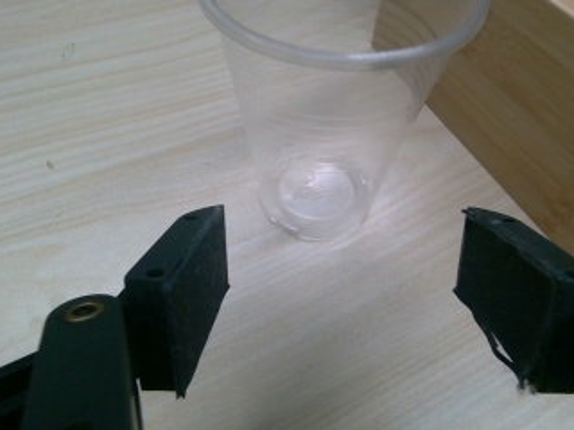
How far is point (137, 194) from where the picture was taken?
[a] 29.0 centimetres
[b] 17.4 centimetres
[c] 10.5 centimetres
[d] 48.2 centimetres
[b] 17.4 centimetres
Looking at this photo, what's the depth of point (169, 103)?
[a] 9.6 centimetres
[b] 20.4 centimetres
[b] 20.4 centimetres
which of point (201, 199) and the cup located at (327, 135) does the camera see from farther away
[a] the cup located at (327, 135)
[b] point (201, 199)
[b] point (201, 199)
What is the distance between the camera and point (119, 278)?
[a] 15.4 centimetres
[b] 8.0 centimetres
[a] 15.4 centimetres
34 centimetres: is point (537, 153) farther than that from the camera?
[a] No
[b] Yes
[a] No
